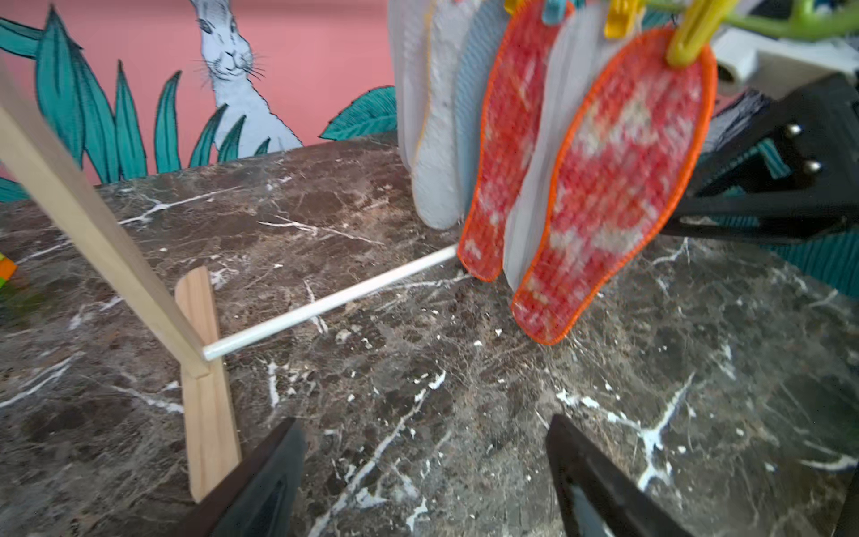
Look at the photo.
Left or right: which lateral move takes the gripper toward the mottled red insole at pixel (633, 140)? Right.
As seen from the wrist camera, should the yellow clip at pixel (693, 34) be pushed left or right so that it lines up with the gripper? Left.
Toward the yellow clip, does the mottled red insole need to move up or down in the image? Up.
gripper goes 60 mm forward, fingertips short of the mottled red insole? Yep.
moving the gripper 300 mm forward: do the fingertips end up past the yellow clip? Yep.
